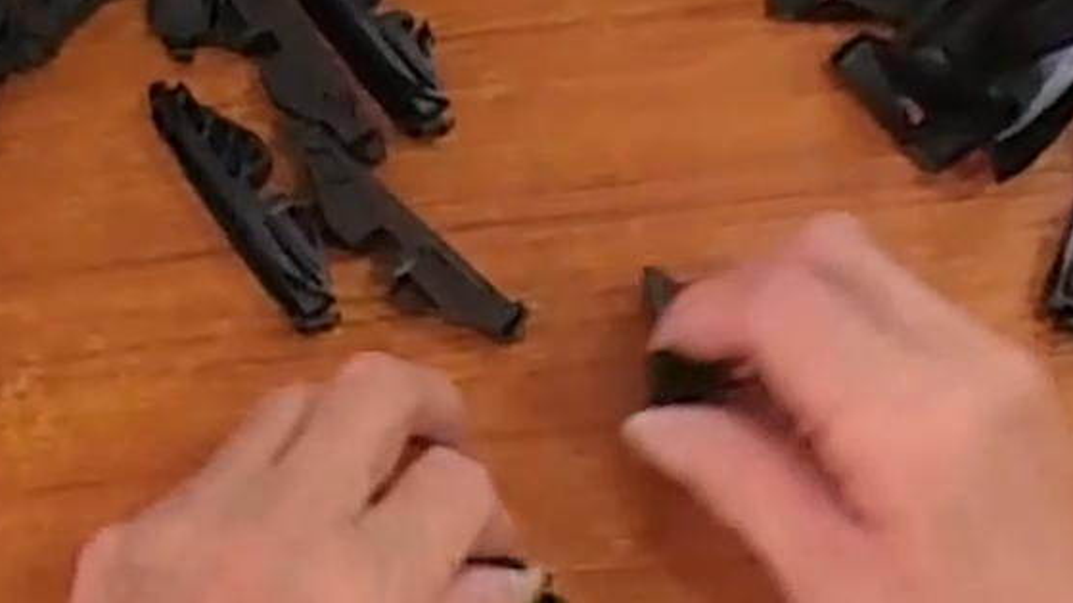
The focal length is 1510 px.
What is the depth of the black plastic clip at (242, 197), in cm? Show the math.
Opposite edges: (167, 81), (331, 328)
Physical span ≈ 7.8 cm
Span in pixels = sqrt((331 - 167)^2 + (328 - 81)^2) = 296 px
Distance = focal length * physical span / span in pixels = 1510 * 7.8 / 296 = 39.8 cm
